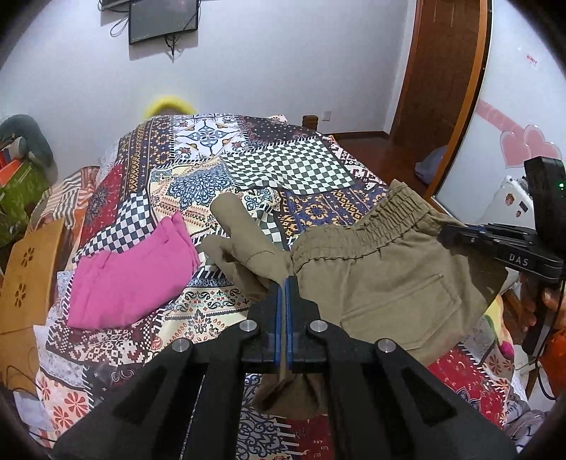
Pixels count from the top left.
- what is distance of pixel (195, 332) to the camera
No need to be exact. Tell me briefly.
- That's 20 centimetres.
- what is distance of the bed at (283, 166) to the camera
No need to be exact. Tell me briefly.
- That's 48 centimetres.
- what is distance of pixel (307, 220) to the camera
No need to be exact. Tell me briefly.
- That's 35 centimetres.
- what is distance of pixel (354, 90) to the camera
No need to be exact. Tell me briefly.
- That's 158 centimetres.
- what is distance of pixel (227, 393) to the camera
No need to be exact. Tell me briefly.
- That's 5 centimetres.
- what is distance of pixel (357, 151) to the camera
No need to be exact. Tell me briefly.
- That's 179 centimetres.
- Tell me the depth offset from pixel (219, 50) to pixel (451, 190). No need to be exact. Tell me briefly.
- It's 14 centimetres farther away.
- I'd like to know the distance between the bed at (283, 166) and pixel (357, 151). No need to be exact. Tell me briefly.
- 156 centimetres or so.
